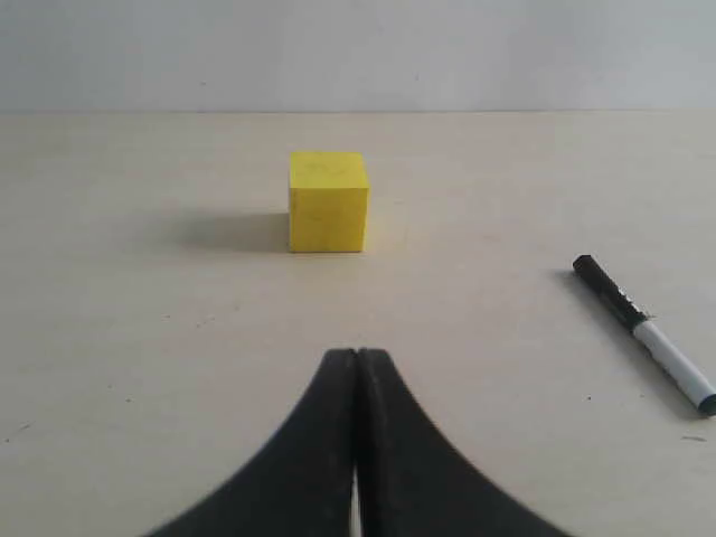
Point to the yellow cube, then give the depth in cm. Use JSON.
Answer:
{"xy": [328, 200], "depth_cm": 41.0}

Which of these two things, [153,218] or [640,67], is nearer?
[153,218]

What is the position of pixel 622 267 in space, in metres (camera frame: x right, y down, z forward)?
(0.222, 0.020, 0.462)

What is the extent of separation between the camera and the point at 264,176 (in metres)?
0.548

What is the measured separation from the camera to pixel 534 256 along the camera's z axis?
0.464 meters

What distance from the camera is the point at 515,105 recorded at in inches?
28.15

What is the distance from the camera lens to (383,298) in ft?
1.336

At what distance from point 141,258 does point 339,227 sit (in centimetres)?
15.4

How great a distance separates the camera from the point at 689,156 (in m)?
0.658

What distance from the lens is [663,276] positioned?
1.494 feet

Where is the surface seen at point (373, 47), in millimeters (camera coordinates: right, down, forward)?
(20, -226, 637)

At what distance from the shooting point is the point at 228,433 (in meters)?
0.306

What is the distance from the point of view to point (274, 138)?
621 millimetres

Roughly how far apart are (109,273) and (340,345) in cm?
18.3

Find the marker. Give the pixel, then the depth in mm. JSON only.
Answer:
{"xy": [644, 333], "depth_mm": 380}

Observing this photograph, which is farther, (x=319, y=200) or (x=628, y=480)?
(x=319, y=200)

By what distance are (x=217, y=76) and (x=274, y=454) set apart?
61.1cm

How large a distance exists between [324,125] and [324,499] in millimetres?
616

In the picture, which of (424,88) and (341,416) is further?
(424,88)
